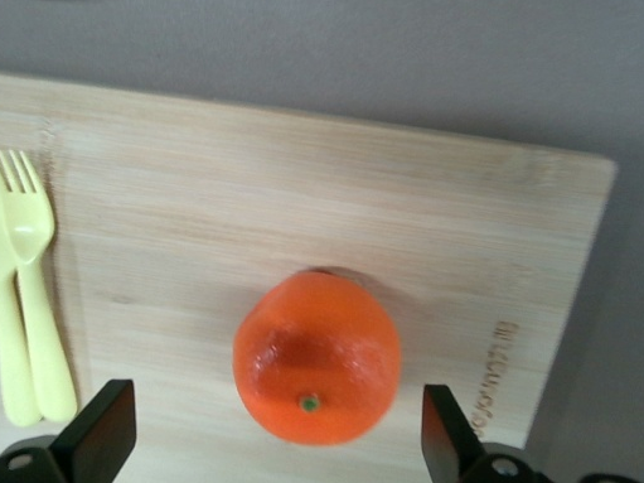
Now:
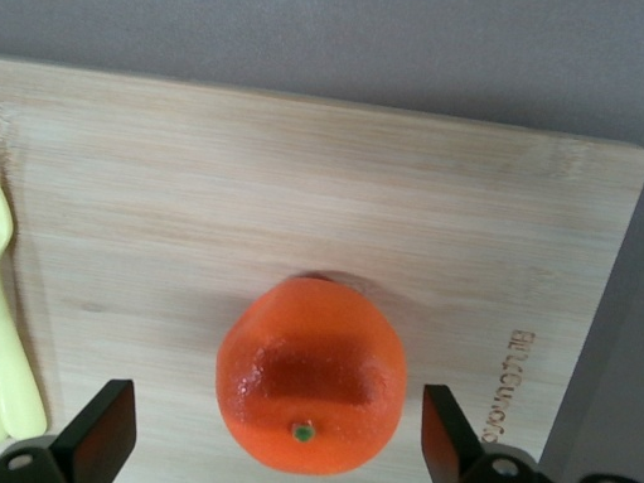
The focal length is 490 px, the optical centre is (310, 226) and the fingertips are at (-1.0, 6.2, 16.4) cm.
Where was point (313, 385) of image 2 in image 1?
[318, 362]
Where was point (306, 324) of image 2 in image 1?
[313, 310]
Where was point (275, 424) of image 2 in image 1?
[285, 396]
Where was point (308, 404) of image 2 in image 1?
[313, 379]
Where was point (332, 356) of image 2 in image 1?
[334, 337]
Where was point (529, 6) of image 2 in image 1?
[508, 36]
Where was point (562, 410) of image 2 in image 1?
[545, 396]
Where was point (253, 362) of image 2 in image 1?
[267, 342]
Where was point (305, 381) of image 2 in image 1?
[311, 359]
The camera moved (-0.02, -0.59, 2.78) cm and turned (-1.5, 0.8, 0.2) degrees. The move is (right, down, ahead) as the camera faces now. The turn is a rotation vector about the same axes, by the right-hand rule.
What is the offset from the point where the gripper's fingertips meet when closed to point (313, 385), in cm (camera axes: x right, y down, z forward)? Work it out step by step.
Same point in image 1: (318, 362)
Lens distortion: small
With the camera's turn undone = (318, 362) rotated by (1.5, -0.8, -0.2) degrees = (312, 348)
Shift in y = 348 - 385 = -37 px
Pixels from centre = 348 - 226 = 122 px
Depth = (focal length * move down - pixels from centre * move ahead) / shift = (490 * (-0.59) - 122 * 2.78) / (-37) = (-289.1 - 339.16) / (-37) = -628.26 / (-37) = 17.0 cm
Right of the camera = (x - centre x) * depth / focal length = (313 - 310) * 17.0 / 490 = 0.1 cm
Down from the camera = (y - centre y) * depth / focal length = (385 - 226) * 17.0 / 490 = 5.5 cm
Offset = (right, down, depth) - fingertips = (0.1, 5.5, 17.0) - (-1.0, 6.2, 16.4) = (1.1, -0.7, 0.6) cm
Between the fingers? maybe
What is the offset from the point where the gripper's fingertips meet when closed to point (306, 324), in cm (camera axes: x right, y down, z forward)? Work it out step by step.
Same point in image 1: (313, 310)
Lens distortion: small
With the camera's turn undone = (313, 310) rotated by (1.5, -0.8, -0.2) degrees = (306, 297)
Shift in y = 297 - 324 = -27 px
Pixels from centre = 297 - 226 = 71 px
Depth = (focal length * move down - pixels from centre * move ahead) / shift = (490 * (-0.59) - 71 * 2.78) / (-27) = (-289.1 - 197.38) / (-27) = -486.48 / (-27) = 18.0 cm
Right of the camera = (x - centre x) * depth / focal length = (306 - 310) * 18.0 / 490 = -0.1 cm
Down from the camera = (y - centre y) * depth / focal length = (324 - 226) * 18.0 / 490 = 3.6 cm
Offset = (right, down, depth) - fingertips = (-0.1, 3.6, 18.0) - (-1.0, 6.2, 16.4) = (0.9, -2.6, 1.6) cm
Between the fingers? no
